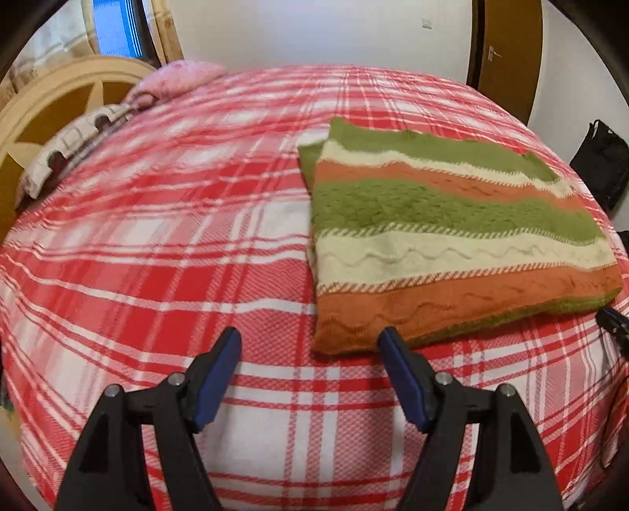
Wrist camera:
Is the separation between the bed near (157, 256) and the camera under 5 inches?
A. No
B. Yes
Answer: A
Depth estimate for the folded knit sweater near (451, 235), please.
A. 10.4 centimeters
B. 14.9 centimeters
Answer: B
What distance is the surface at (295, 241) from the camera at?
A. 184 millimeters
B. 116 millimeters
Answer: A
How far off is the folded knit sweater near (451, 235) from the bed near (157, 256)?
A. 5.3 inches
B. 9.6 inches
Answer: B
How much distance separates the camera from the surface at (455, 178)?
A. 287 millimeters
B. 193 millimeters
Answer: B
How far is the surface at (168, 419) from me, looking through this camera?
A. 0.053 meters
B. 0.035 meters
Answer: A
